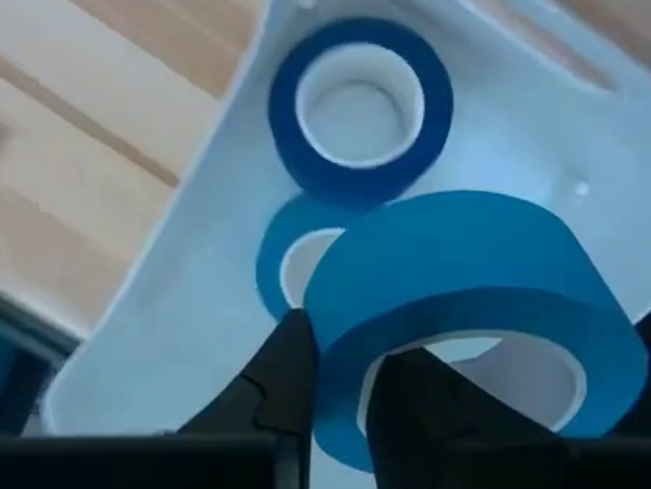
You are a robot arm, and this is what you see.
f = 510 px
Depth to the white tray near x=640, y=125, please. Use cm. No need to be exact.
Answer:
21 cm
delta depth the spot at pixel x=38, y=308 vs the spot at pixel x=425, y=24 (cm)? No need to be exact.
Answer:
5 cm
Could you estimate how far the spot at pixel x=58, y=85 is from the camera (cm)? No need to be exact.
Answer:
21 cm
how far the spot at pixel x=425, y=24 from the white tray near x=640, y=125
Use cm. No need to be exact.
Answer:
10 cm
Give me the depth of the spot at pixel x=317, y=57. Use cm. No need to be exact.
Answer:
19 cm
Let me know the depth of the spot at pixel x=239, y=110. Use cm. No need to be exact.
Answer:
21 cm
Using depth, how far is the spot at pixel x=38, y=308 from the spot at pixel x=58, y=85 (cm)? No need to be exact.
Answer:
11 cm
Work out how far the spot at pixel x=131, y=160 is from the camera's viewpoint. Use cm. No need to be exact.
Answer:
22 cm
